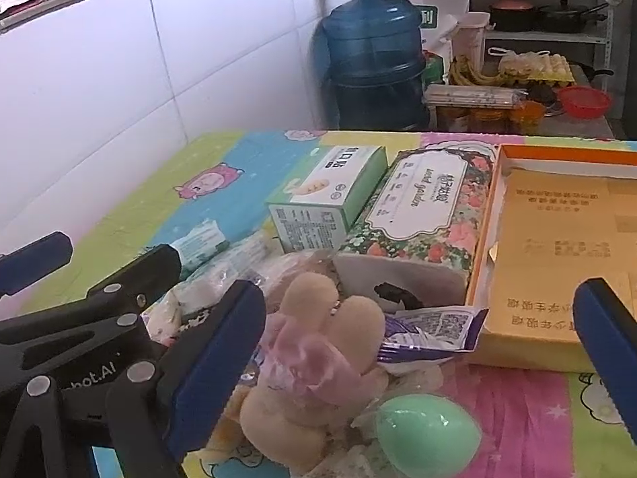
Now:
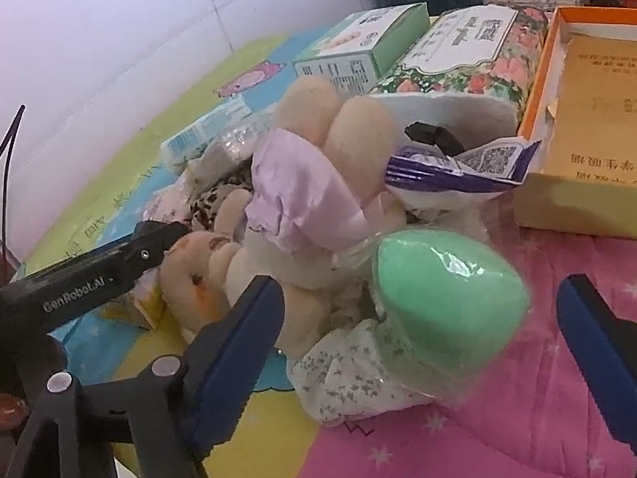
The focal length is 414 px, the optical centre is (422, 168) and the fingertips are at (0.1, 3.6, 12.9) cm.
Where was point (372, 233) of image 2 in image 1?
[369, 398]
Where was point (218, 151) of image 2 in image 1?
[202, 285]
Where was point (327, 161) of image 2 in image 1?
[335, 349]
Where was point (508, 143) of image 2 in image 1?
[462, 311]
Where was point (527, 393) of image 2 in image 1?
out of view
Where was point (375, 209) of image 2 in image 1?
[369, 379]
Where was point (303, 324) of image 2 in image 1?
[310, 451]
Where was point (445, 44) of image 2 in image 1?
[405, 202]
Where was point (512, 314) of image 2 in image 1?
[471, 450]
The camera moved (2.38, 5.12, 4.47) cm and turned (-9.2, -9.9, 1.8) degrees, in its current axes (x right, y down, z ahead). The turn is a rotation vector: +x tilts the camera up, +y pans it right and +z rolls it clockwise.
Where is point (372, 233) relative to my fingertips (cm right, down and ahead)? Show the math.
Match in image 1: (369, 398)
Lens distortion: too large to triangulate
Depth by eye ≈ 12.9 cm
Right of the camera = (x - centre x) × depth / focal length = (372 - 422) × 12.9 / 414 = -1.6 cm
Down from the camera = (y - centre y) × depth / focal length = (233 - 168) × 12.9 / 414 = 2.0 cm
Offset = (right, down, depth) - fingertips = (-1.6, 2.0, 12.9) - (0.1, 3.6, 12.9) = (-1.7, -1.6, 0.0) cm
Between the fingers? maybe
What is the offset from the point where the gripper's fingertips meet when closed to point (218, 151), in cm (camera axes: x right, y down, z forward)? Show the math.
Match in image 1: (202, 285)
Lens distortion: too large to triangulate
Depth by eye ≈ 22.4 cm
Right of the camera ≈ -12.1 cm
Down from the camera ≈ -1.0 cm
Offset = (right, down, depth) - fingertips = (-12.1, -1.0, 22.4) - (0.1, 3.6, 12.9) = (-12.2, -4.6, 9.5) cm
Between the fingers? no
